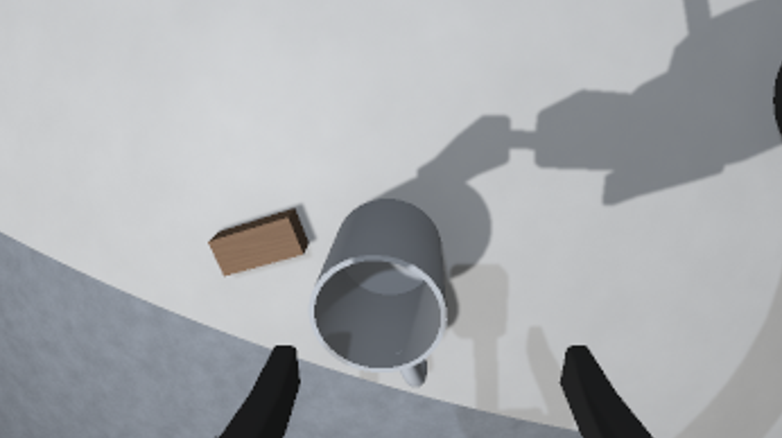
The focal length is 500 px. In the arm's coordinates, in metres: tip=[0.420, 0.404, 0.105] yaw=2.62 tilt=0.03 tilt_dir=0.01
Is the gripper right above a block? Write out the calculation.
Block: pixel (258, 242)
Spot straight below the gripper: (429, 228)
Gap right in the picture ≈ -0.112 m
Gap up in the picture ≈ -0.007 m
Picture right, in the arm's axes = (cos(yaw), sin(yaw)) = (cos(2.62), sin(2.62)) = (-0.867, 0.498)
Picture up, in the arm's axes = (-sin(yaw), cos(yaw)) = (-0.498, -0.867)
Move = gap right × picture right + gap up × picture up = -0.112 × (-0.867, 0.498) + (-0.007) × (-0.498, -0.867) = (0.101, -0.050) m
New position = tip + move = (0.420, 0.404) + (0.101, -0.050) = (0.521, 0.354) m
Distance to move = √(0.101² + (-0.050)²) = 0.113 m
Lined up (within 0.02 m)? 0.113 ≥ 0.02, so no
